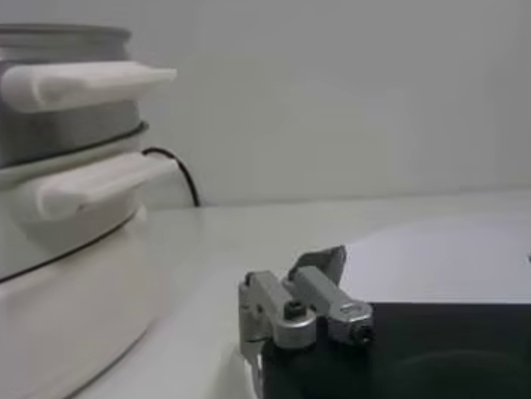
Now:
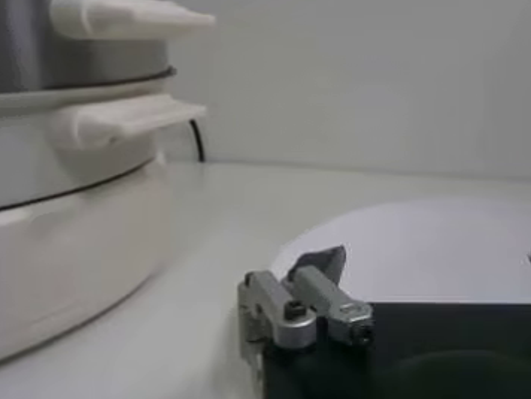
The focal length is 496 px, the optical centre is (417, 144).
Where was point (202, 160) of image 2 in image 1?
[196, 204]
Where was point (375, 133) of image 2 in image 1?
[364, 158]
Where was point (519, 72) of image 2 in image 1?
[500, 80]
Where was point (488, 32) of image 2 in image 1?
[463, 44]
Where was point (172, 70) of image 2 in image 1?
[144, 126]
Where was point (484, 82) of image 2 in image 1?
[465, 95]
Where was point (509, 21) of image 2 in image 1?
[483, 31]
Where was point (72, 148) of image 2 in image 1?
[40, 221]
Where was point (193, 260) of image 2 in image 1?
[186, 312]
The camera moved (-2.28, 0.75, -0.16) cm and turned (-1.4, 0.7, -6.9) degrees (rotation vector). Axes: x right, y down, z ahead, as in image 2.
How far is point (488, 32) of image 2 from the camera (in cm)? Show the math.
Same point in image 1: (463, 44)
Lens distortion: small
Without the rotation = (463, 44) rotated by (1.4, -0.7, 6.9) degrees = (470, 37)
Disparity in x = 470 − 488 = -18 px
Pixels from centre = 470 − 417 = 53 px
Depth = (focal length × move right − pixels from centre × move ahead) / disparity = (496 × (-2.28) − 53 × (-0.16)) / (-18) = (-1130.88 − (-8.48)) / (-18) = -1122.4 / (-18) = 62.4 cm
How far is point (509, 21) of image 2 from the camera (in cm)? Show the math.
Same point in image 1: (483, 31)
Lens distortion: small
Without the rotation = (483, 31) rotated by (1.4, -0.7, 6.9) degrees = (491, 27)
Disparity in x = 491 − 509 = -18 px
Pixels from centre = 491 − 417 = 74 px
Depth = (focal length × move right − pixels from centre × move ahead) / disparity = (496 × (-2.28) − 74 × (-0.16)) / (-18) = (-1130.88 − (-11.84)) / (-18) = -1119.04 / (-18) = 62.2 cm
